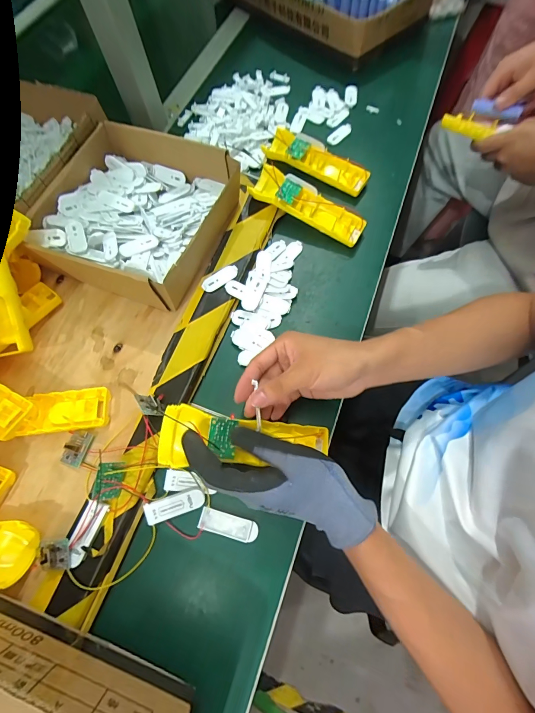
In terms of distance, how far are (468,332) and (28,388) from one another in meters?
0.497

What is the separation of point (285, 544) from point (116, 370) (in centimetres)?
26.5

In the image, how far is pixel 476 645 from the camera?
26.4cm

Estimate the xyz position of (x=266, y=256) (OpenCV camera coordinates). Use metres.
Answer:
(-0.001, -0.133, 0.436)

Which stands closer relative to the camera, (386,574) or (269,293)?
(386,574)

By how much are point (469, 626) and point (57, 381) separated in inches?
18.40

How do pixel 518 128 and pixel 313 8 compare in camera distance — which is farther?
pixel 313 8

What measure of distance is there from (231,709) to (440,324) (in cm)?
40.7

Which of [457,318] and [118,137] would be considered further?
[118,137]

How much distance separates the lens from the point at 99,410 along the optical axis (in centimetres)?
36.0

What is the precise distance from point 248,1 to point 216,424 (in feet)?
2.785

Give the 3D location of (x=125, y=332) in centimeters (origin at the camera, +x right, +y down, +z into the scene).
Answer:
(-17.4, -2.9, 40.0)

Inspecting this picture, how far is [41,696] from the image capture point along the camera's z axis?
0.673 feet

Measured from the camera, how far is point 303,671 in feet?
2.841

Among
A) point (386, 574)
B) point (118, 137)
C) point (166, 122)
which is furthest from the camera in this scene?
point (166, 122)

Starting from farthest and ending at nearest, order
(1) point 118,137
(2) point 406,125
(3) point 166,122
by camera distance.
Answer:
(2) point 406,125 → (3) point 166,122 → (1) point 118,137

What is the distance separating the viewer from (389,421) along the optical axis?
45.1 cm

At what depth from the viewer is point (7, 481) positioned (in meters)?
0.337

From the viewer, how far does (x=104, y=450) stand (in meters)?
0.346

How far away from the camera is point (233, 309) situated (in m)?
0.412

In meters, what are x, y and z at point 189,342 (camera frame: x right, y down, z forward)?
(-0.093, -0.017, 0.390)

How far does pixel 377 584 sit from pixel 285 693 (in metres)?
0.890

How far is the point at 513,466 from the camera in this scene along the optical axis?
289mm
